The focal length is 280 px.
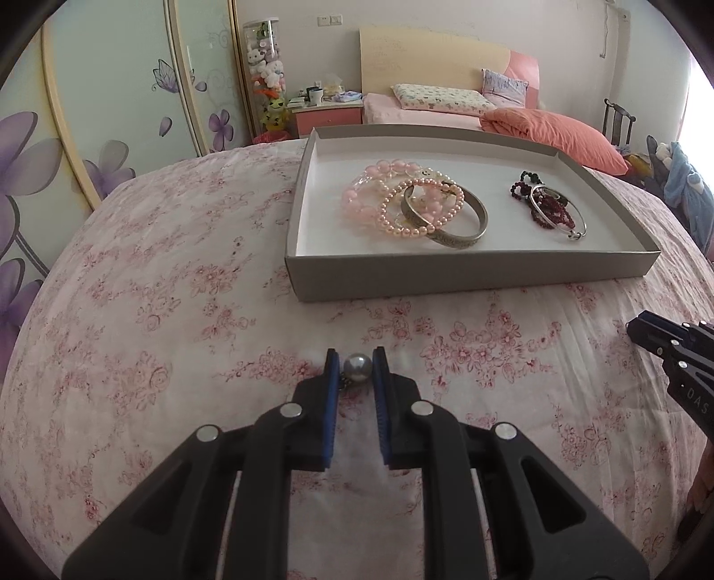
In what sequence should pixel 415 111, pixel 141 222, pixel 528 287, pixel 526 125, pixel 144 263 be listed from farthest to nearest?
pixel 415 111, pixel 526 125, pixel 141 222, pixel 144 263, pixel 528 287

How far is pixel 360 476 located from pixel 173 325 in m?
0.138

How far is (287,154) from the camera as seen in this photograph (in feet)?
0.953

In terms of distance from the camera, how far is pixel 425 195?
192 millimetres

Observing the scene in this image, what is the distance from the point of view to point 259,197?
22.8 cm

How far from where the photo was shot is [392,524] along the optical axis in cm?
8.0

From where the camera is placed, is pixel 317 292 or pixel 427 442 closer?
pixel 427 442

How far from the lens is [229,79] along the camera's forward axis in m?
1.283

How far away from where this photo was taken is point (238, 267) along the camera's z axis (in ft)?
0.566

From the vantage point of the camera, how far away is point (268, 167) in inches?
10.68

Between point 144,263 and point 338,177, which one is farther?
point 338,177

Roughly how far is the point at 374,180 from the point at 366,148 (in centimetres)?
8.8

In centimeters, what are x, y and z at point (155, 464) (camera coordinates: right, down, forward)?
(-10.1, 8.8, 8.9)

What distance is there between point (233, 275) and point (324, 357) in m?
0.086

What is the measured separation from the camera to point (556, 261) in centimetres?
13.2

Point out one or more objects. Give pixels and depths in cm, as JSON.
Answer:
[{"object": "grey pearl", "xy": [357, 367], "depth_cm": 12.2}]

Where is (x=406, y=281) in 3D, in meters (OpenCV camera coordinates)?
(0.026, -0.005, 0.140)

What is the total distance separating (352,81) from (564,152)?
1.938m
